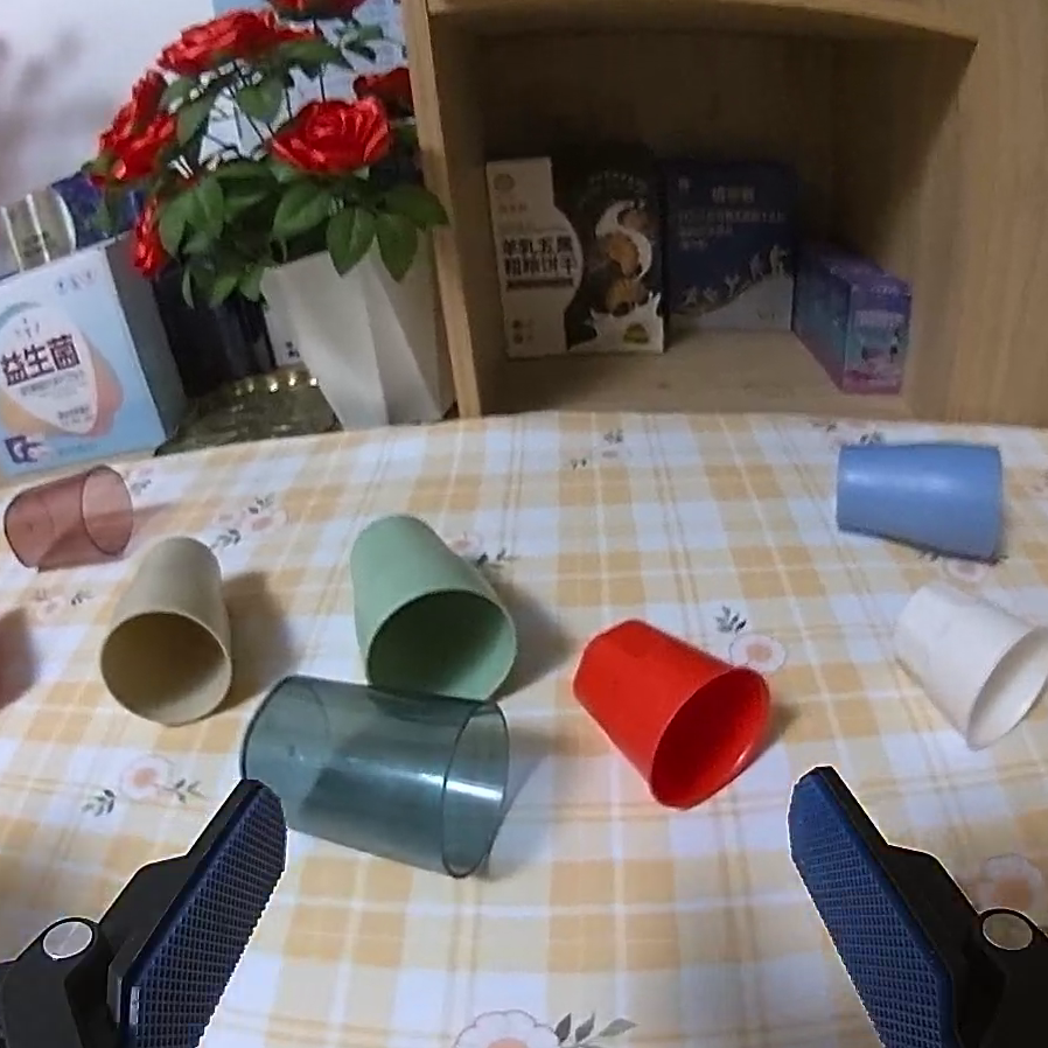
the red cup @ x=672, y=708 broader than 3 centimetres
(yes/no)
Yes
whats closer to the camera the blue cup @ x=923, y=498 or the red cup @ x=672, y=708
The red cup
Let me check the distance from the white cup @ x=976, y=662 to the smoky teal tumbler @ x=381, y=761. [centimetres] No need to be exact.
25 centimetres
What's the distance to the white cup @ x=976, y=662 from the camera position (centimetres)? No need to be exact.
27 centimetres
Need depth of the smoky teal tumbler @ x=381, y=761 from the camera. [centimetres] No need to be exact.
25 centimetres
